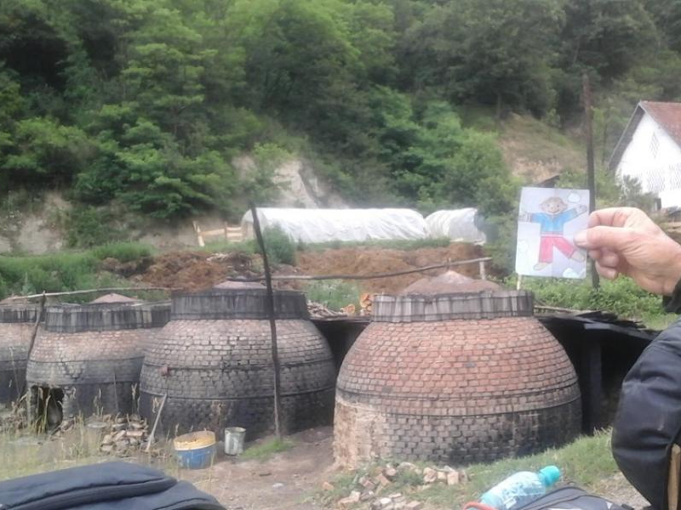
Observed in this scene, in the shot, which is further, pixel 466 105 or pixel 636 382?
pixel 466 105

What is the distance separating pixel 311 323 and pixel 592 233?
1092cm

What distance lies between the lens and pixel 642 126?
3636 centimetres

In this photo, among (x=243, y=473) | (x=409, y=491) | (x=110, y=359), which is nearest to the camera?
(x=409, y=491)

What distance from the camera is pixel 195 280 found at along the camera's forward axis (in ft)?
79.3

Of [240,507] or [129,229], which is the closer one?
[240,507]

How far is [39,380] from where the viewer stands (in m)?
13.3

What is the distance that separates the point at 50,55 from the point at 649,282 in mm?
37025

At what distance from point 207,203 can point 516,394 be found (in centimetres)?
2652

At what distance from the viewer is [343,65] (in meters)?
42.6

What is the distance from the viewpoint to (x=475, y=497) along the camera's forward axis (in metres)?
6.94

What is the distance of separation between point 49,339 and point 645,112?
29.9 meters

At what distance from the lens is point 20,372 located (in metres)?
15.5

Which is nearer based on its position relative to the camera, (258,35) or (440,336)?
(440,336)

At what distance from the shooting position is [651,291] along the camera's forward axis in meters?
1.63

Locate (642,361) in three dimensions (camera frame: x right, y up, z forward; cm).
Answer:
(66, -23, 171)

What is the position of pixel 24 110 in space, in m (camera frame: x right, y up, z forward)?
(-13.40, 6.15, 33.06)

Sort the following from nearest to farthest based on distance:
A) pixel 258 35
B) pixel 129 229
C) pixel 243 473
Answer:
1. pixel 243 473
2. pixel 129 229
3. pixel 258 35

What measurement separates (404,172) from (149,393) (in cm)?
3099

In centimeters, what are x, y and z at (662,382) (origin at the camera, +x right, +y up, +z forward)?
(66, -26, 161)

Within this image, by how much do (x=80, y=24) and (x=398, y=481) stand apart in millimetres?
33370

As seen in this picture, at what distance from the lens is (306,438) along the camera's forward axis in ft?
36.9

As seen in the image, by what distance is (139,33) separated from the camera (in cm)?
3422
